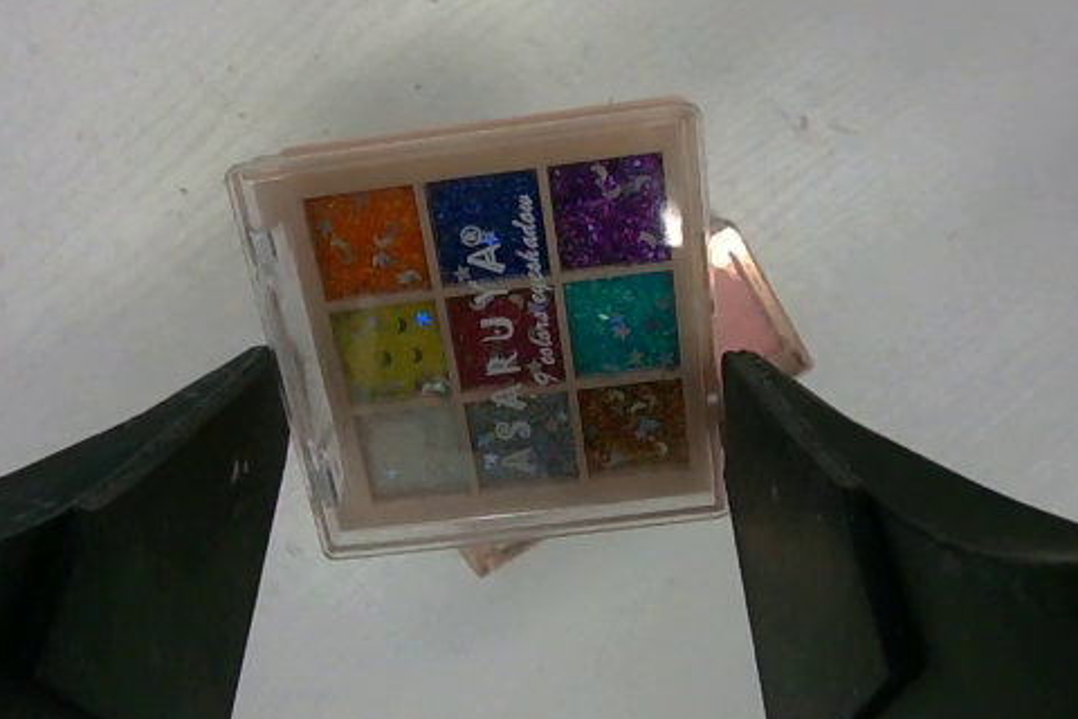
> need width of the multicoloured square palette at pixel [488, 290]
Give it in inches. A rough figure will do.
Best guess: 3 in.
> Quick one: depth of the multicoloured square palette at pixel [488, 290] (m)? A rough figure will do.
0.14 m from the camera.
